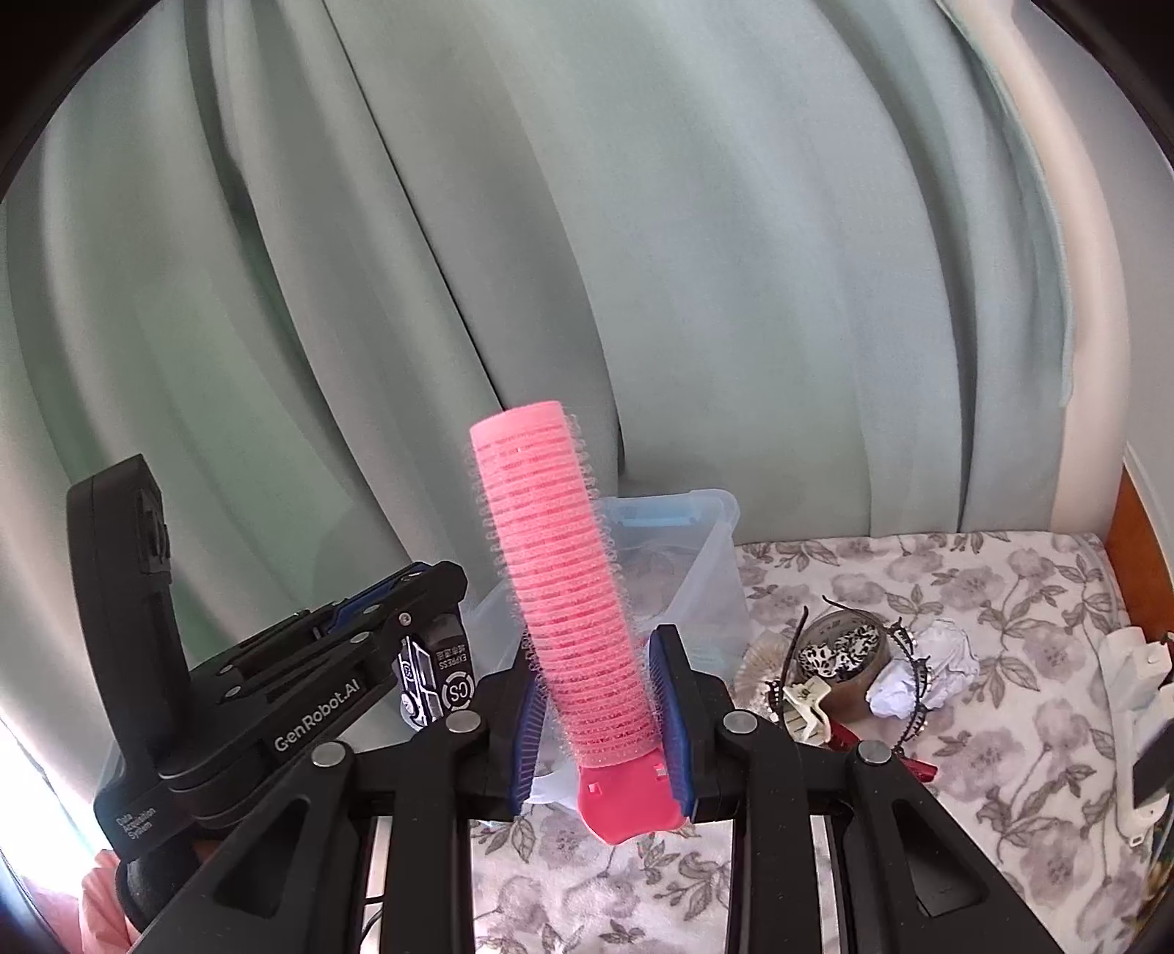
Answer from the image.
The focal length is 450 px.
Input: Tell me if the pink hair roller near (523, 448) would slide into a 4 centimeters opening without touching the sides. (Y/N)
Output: Y.
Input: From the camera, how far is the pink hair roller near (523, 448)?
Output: About 97 millimeters.
